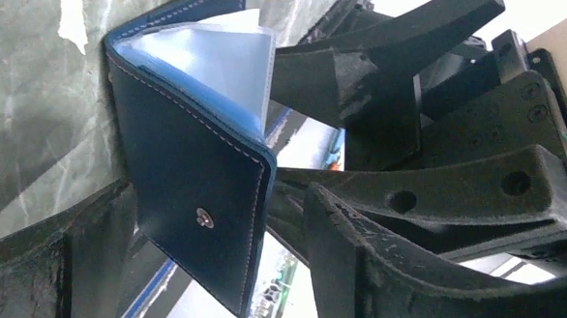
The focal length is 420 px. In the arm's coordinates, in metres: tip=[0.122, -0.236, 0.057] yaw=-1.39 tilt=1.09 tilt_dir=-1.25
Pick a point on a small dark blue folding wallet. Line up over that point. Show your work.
Small dark blue folding wallet: at (199, 163)
Going straight down, the gripper lands at: (155, 158)
Gap right in the image ≈ -0.004 m
Gap up in the image ≈ 0.012 m
Image right, in the arm's axes = (cos(yaw), sin(yaw)) = (cos(-1.39), sin(-1.39)) = (0.180, -0.984)
Image up, in the arm's axes = (-sin(yaw), cos(yaw)) = (0.984, 0.180)
Move = gap right × image right + gap up × image up = -0.004 × (0.180, -0.984) + 0.012 × (0.984, 0.180) = (0.011, 0.006) m
New position = tip + move = (0.122, -0.236) + (0.011, 0.006) = (0.133, -0.230) m
Length of the move = √(0.011² + 0.006²) = 0.013 m
Lined up before the move (within 0.02 m)? 0.013 < 0.02, so yes
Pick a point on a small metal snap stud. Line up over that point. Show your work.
Small metal snap stud: at (202, 216)
Going straight down, the gripper lands at: (155, 158)
Gap right in the image ≈ -0.006 m (measured parallel to the ground, though from here the point appears right of the landing spot)
Gap up in the image ≈ -0.013 m
Image right, in the arm's axes = (cos(yaw), sin(yaw)) = (cos(-1.39), sin(-1.39)) = (0.180, -0.984)
Image up, in the arm's axes = (-sin(yaw), cos(yaw)) = (0.984, 0.180)
Move = gap right × image right + gap up × image up = -0.006 × (0.180, -0.984) + (-0.013) × (0.984, 0.180) = (-0.014, 0.004) m
New position = tip + move = (0.122, -0.236) + (-0.014, 0.004) = (0.108, -0.232) m
Length of the move = √((-0.014)² + 0.004²) = 0.015 m
Lined up before the move (within 0.02 m)? 0.015 < 0.02, so yes
